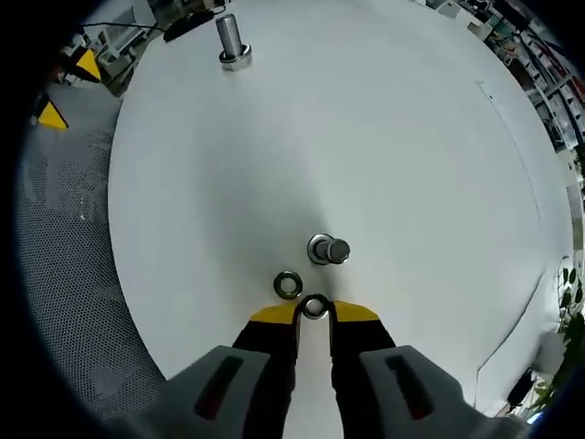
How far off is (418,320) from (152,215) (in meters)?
0.240

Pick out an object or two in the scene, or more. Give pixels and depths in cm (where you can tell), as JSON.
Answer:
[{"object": "white round table", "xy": [411, 138], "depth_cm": 14.3}, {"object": "larger bolt", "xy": [231, 41]}, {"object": "small threaded stud", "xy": [327, 249]}]

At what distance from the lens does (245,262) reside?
12.6 cm

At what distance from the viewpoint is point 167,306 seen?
118mm

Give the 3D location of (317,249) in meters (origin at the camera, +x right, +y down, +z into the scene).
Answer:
(0.007, 0.020, 0.121)

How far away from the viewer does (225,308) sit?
120 mm

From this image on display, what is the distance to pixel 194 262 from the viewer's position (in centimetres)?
12.4

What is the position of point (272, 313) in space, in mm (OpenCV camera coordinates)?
(-17, 48, 88)

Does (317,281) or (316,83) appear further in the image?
(316,83)

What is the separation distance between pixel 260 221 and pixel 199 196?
0.054m

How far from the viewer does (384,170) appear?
0.138 m

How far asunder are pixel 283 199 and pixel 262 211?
0.017 m

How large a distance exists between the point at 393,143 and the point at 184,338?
0.242 metres

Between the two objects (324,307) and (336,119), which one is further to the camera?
(336,119)

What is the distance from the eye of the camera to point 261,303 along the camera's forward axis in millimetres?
122

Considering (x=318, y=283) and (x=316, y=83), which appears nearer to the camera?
(x=318, y=283)

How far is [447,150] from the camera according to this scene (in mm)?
143

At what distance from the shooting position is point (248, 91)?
147 millimetres
